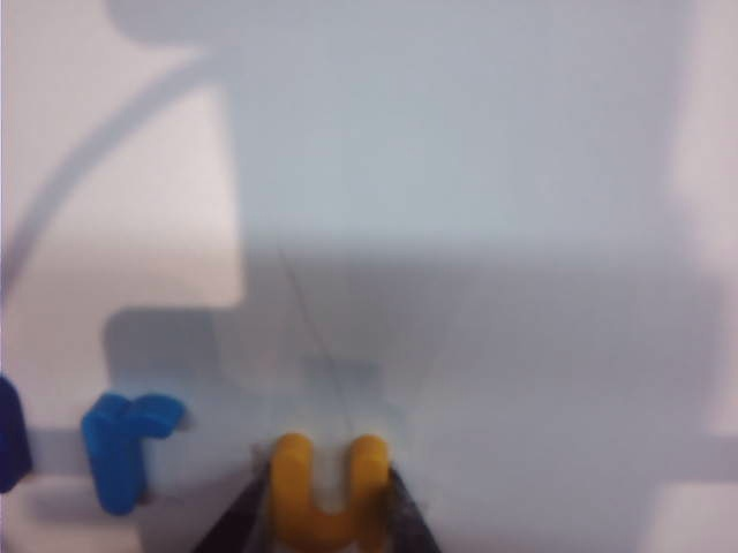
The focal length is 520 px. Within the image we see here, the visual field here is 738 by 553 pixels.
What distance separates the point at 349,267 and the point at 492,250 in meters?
0.02

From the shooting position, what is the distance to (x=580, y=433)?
98mm

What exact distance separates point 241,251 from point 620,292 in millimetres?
64

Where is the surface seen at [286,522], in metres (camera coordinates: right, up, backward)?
(-0.017, -0.046, -0.098)

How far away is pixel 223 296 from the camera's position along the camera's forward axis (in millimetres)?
90

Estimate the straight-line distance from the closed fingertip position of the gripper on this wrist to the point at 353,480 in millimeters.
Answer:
5

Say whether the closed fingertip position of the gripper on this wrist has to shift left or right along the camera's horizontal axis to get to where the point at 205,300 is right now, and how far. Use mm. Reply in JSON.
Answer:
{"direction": "left", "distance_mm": 20}

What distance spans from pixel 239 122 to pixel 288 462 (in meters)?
0.06

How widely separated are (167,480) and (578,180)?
94 mm

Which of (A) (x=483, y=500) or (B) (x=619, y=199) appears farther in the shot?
(A) (x=483, y=500)

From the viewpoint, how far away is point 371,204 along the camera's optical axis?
8.4 cm

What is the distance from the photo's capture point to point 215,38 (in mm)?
76

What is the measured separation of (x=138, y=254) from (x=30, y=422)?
4.3 centimetres

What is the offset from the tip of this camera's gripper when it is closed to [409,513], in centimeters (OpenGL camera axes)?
(1.4, -0.1, 1.2)

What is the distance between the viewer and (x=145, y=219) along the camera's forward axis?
0.09m

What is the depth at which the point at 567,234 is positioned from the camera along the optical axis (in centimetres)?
8.5

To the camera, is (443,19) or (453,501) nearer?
(443,19)

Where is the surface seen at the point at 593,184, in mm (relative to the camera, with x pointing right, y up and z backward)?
(34, 14, -82)

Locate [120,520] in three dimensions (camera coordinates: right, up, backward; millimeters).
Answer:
(-52, -50, -108)

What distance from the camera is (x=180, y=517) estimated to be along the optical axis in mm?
107

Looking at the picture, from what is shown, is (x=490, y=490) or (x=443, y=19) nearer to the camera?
(x=443, y=19)

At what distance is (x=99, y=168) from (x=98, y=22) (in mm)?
21

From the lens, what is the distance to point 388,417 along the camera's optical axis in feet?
0.32

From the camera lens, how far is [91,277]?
0.293ft
